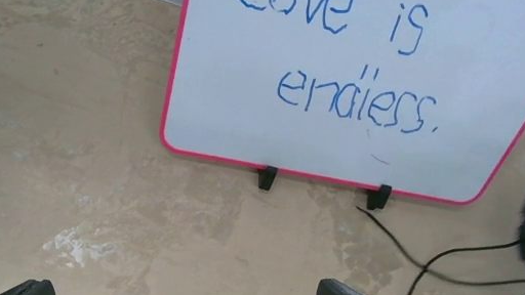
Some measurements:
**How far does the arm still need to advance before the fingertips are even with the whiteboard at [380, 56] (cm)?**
35.1 centimeters

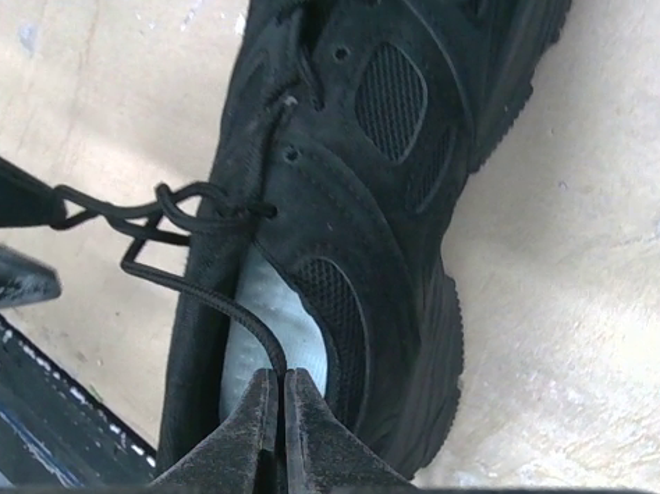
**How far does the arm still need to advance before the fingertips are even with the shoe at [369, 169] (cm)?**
4.5 centimeters

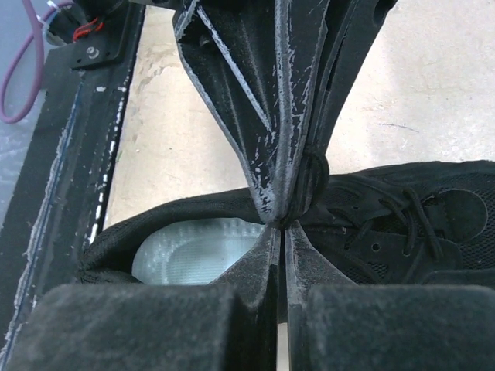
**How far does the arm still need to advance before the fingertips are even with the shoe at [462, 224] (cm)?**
0.9 centimeters

